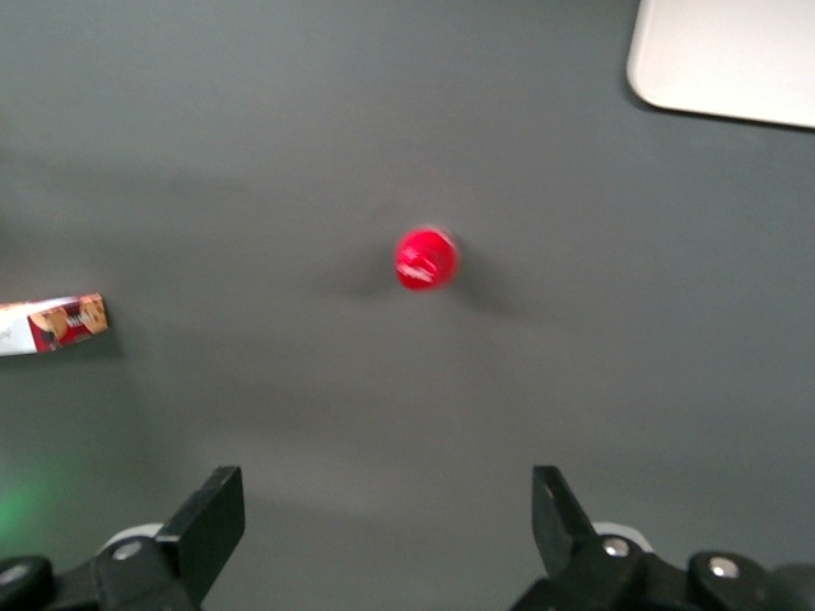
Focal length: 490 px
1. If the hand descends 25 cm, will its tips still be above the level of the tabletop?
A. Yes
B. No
A
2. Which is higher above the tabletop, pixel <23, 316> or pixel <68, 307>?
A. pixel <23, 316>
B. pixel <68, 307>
A
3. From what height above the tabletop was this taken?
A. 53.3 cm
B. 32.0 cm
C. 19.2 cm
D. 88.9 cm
A
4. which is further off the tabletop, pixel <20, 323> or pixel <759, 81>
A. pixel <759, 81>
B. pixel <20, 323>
B
